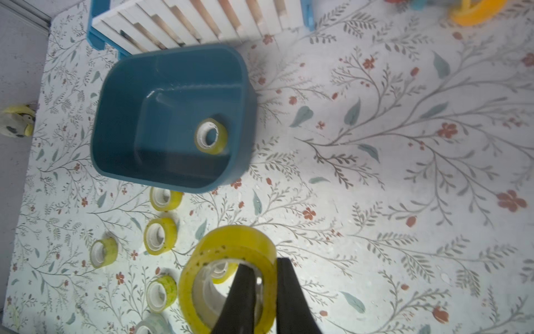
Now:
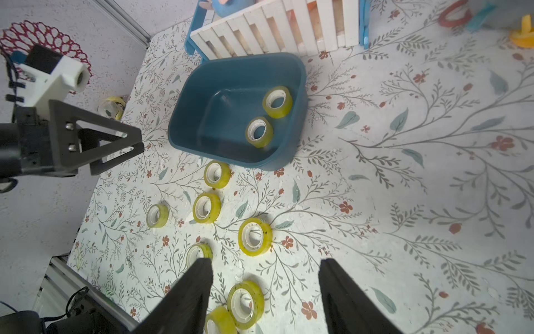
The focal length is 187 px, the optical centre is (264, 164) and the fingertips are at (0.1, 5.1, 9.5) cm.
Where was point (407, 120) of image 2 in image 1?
[360, 112]
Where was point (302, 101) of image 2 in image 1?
[248, 100]
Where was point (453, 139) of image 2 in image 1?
[404, 129]
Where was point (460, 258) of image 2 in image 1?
[417, 250]
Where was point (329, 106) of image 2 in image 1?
[280, 101]
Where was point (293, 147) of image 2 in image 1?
[247, 153]
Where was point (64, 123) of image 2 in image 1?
out of view
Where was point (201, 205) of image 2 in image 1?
[154, 233]
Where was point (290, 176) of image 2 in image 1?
[249, 187]
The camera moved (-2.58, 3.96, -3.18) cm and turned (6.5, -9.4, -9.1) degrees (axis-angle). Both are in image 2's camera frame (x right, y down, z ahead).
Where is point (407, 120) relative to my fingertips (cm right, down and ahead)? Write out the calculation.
In image 1: (360, 112)
Lens distortion: small
Corrected for the turn = (360, 112) rotated by (-6.5, 9.4, 9.1) degrees = (406, 149)
Parallax in y = 149 − 120 = 29 px
Pixels from centre = 149 − 164 = -15 px
Depth = (focal length × move down − pixels from centre × move ahead) / parallax = (187 × 3.96 − (-15) × (-3.18)) / 29 = (740.52 − 47.7) / 29 = 692.82 / 29 = 23.9 cm
Right of the camera ≈ 18.3 cm
Down from the camera ≈ -5.2 cm
From the fingertips = (right, down, depth) − fingertips = (18.3, -5.2, 23.9) − (0.1, 5.1, 9.5) = (18.2, -10.3, 14.4) cm
Between the fingers? no
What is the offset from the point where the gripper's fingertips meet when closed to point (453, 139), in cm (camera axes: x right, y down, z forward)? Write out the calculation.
In image 1: (404, 129)
Lens distortion: small
Corrected for the turn = (404, 129) rotated by (-6.5, 9.4, 9.1) degrees = (460, 175)
Parallax in y = 175 − 139 = 36 px
Pixels from centre = 175 − 164 = 11 px
Depth = (focal length × move down − pixels from centre × move ahead) / parallax = (187 × 3.96 − 11 × (-3.18)) / 36 = (740.52 − (-34.98)) / 36 = 775.5 / 36 = 21.5 cm
Right of the camera ≈ 21.8 cm
Down from the camera ≈ -2.7 cm
From the fingertips = (right, down, depth) − fingertips = (21.8, -2.7, 21.5) − (0.1, 5.1, 9.5) = (21.7, -7.8, 12.0) cm
Between the fingers? no
